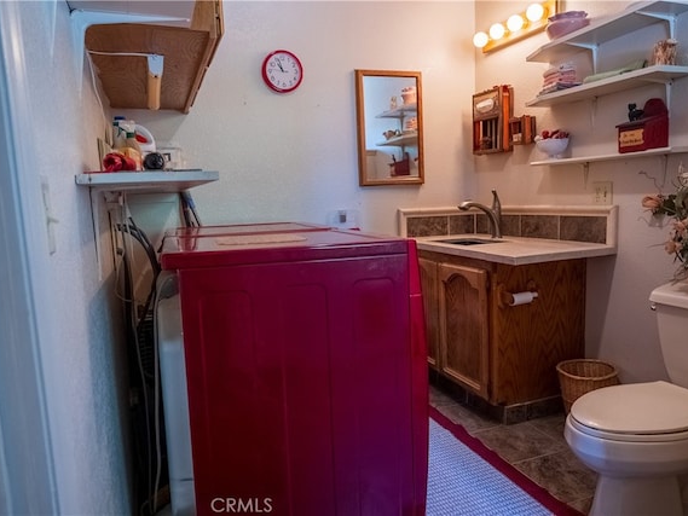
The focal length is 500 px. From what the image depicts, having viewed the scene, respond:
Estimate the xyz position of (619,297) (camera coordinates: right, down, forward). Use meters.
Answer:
(1.29, 0.19, 2.30)

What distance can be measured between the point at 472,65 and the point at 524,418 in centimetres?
213

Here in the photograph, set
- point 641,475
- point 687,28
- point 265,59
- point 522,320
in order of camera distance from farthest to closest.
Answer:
point 265,59 → point 522,320 → point 687,28 → point 641,475

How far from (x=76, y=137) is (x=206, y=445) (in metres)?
0.76

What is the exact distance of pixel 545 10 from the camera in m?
2.55

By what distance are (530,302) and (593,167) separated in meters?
0.73

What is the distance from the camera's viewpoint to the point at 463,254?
7.82 ft

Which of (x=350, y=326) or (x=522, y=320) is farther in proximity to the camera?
(x=522, y=320)

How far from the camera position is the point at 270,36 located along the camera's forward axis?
2753mm

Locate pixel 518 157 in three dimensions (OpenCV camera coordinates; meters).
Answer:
(1.01, -0.58, 2.87)

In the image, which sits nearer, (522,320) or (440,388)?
(522,320)

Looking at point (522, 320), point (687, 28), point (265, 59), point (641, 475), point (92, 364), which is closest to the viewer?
point (92, 364)

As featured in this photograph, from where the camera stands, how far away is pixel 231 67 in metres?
2.70

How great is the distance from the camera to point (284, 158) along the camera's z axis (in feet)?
9.34

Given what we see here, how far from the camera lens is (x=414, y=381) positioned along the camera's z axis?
1.19 metres

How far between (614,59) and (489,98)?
77 cm

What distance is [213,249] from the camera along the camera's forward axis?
1.14 metres

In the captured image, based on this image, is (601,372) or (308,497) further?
(601,372)

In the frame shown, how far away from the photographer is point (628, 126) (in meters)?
2.09

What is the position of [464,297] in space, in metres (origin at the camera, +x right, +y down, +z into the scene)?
(0.60, 0.20, 2.47)

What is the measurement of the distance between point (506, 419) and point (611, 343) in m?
0.62

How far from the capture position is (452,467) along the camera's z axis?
2.03m

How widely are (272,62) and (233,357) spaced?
6.99 feet
